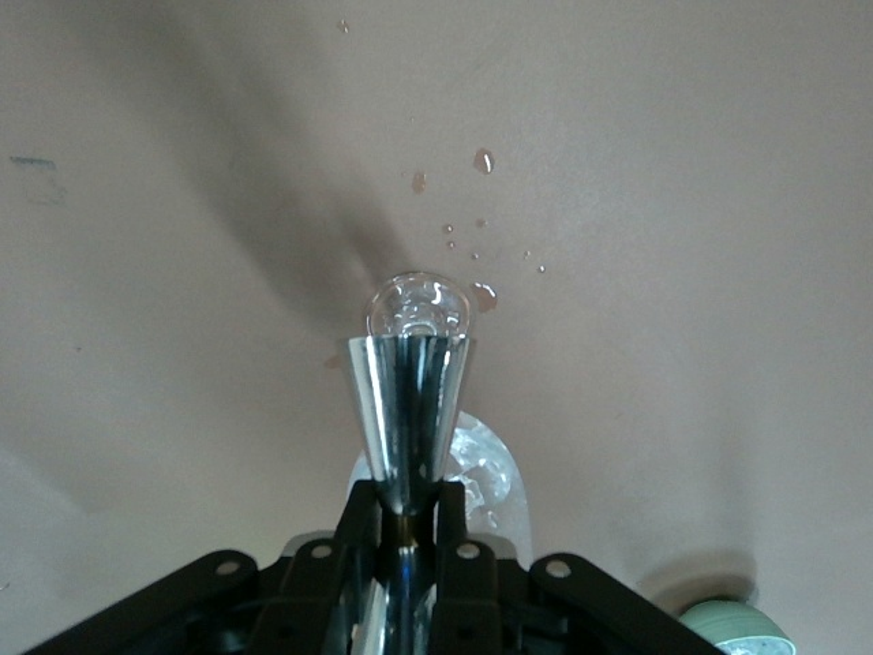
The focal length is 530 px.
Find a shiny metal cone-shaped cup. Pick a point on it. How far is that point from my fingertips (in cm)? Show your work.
Where the fingertips would meet: at (407, 533), depth: about 16.4 cm
Shiny metal cone-shaped cup: at (404, 378), depth: about 14.0 cm
Ahead = object depth - fingertip depth = 14.0 - 16.4 = -2.4 cm
Right of the fingertips: about 0.1 cm
Down from the fingertips: about -5.0 cm
Total distance = sqrt(ahead^2 + right^2 + down^2) = sqrt((-2.4)^2 + 0.1^2 + (-5.0)^2) = 5.5 cm
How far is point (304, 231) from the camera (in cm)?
30.1
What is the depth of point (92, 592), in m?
0.49
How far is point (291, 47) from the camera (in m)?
0.25
